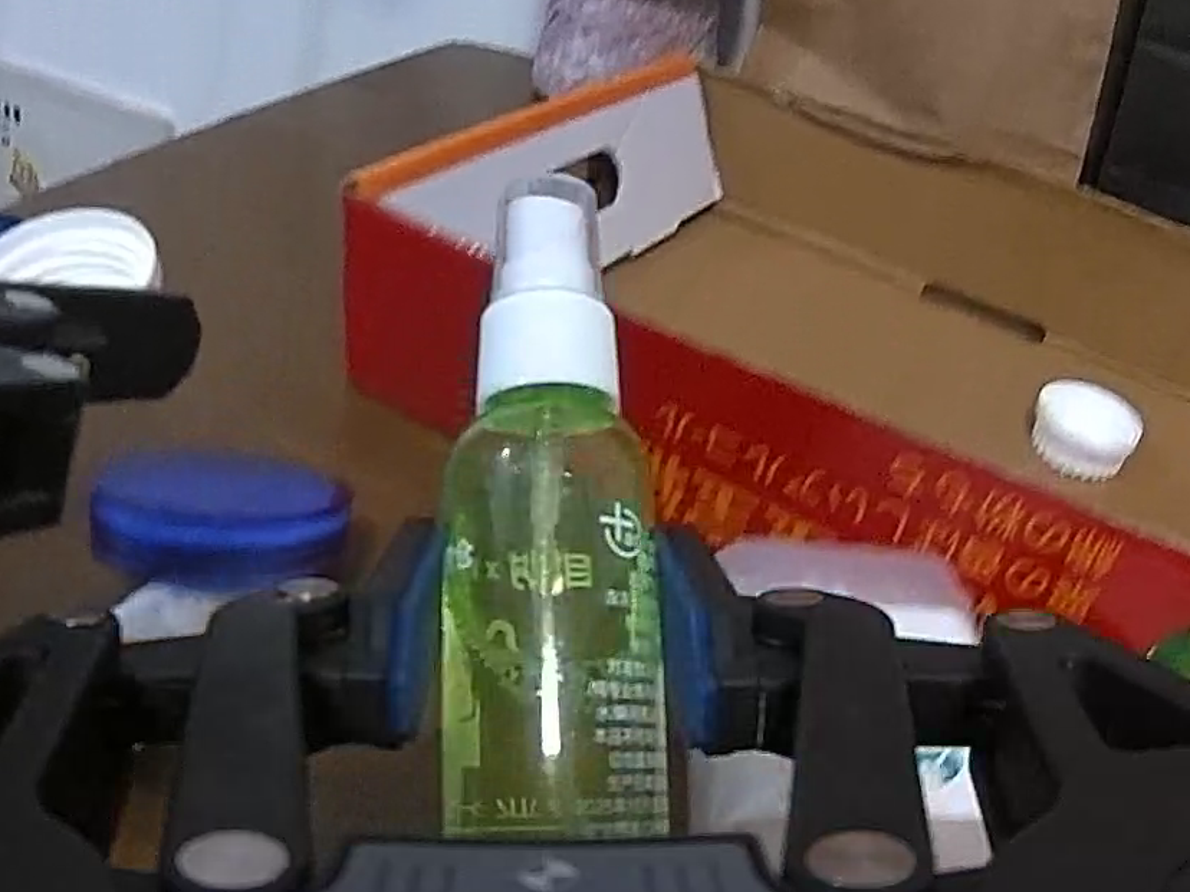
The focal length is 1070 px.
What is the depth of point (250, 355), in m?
0.363
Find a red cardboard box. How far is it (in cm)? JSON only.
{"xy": [838, 451], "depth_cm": 24.7}
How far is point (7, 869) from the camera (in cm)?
5.0
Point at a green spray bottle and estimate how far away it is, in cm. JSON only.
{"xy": [558, 552], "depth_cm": 12.8}
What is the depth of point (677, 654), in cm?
11.3
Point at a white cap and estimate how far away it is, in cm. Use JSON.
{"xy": [1085, 430], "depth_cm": 34.0}
